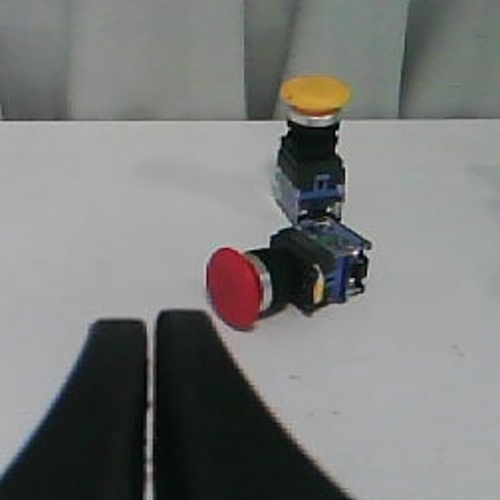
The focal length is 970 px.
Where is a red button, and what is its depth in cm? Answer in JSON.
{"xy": [235, 282], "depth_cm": 45.0}
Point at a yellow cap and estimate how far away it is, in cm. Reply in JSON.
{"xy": [308, 94], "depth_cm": 52.4}
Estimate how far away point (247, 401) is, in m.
0.09
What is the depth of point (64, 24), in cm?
65.4
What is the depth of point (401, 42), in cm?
65.3
